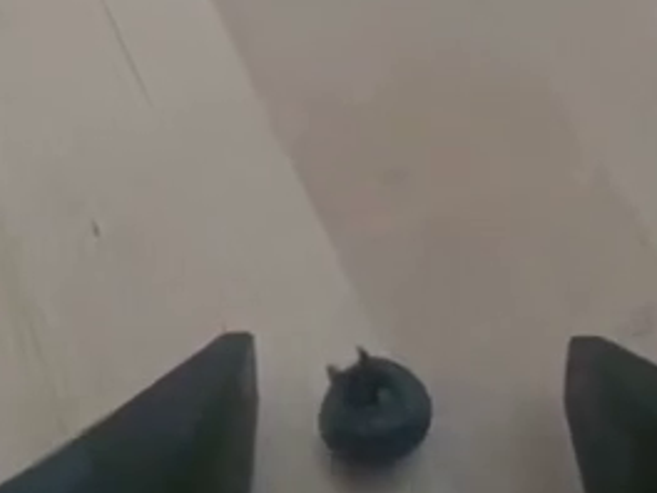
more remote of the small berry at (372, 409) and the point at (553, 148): The point at (553, 148).
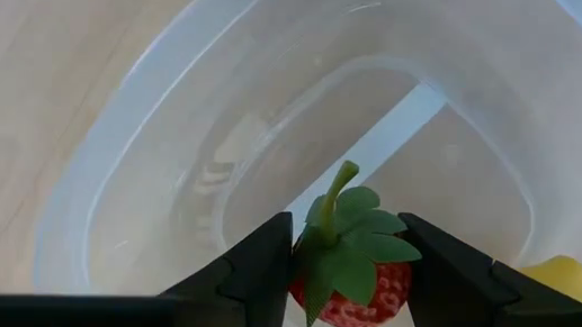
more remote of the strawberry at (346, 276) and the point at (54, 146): The point at (54, 146).
